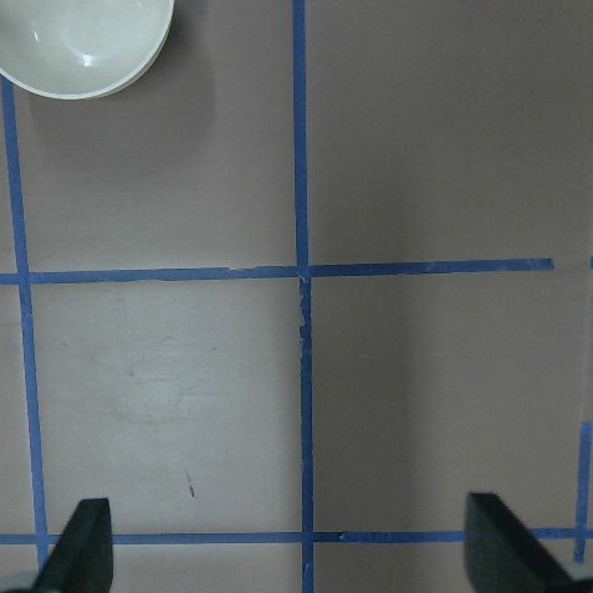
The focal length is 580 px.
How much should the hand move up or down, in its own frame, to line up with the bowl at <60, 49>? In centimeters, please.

Up by 22.6 centimeters.

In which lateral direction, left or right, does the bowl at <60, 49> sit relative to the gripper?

Left.

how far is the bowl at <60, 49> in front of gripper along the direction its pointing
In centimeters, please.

About 33.5 centimeters.

